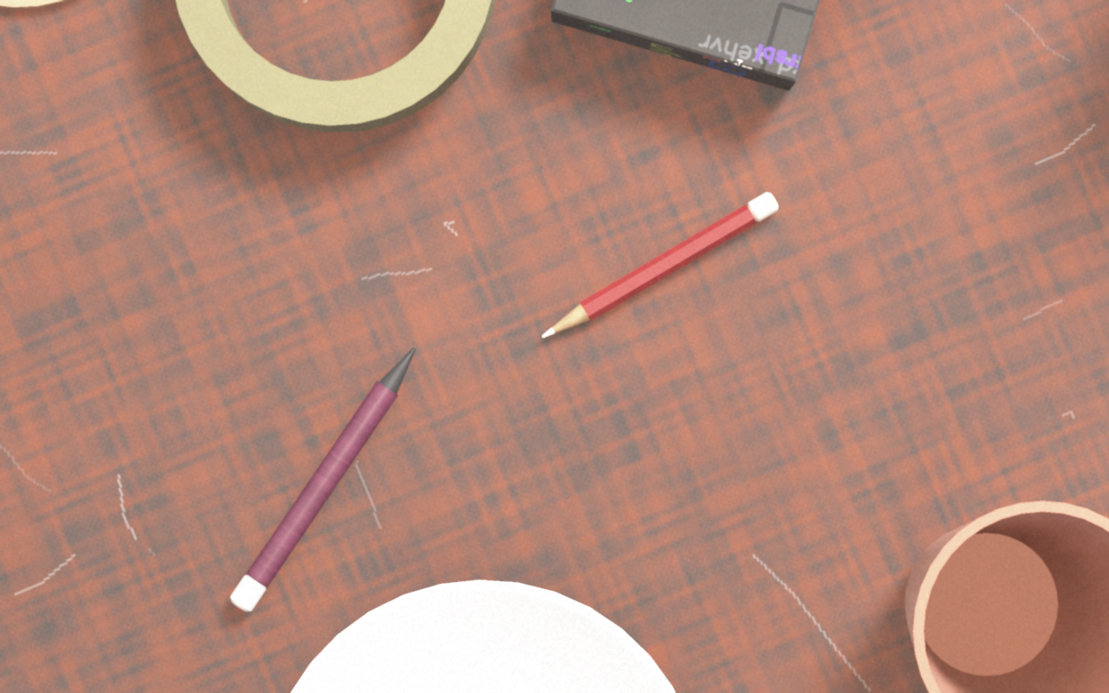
How far is the cup at x=1014, y=603 from where the picture was taken? Answer: Looking through the camera, the cup at x=1014, y=603 is about 90.2 cm away.
Depth of the pencil at x=668, y=262 from the viewer? Answer: Along the camera's viewing axis, the pencil at x=668, y=262 is 90.2 cm out.
What distance is there between the pen at x=320, y=487 and the cup at x=1014, y=603? Answer: The actual distance between the pen at x=320, y=487 and the cup at x=1014, y=603 is close to 23.0 cm.
